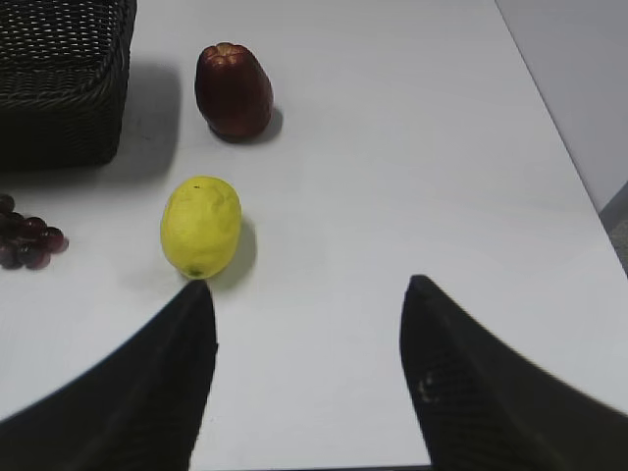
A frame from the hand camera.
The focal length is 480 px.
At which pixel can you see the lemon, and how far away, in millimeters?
(201, 224), 306 mm
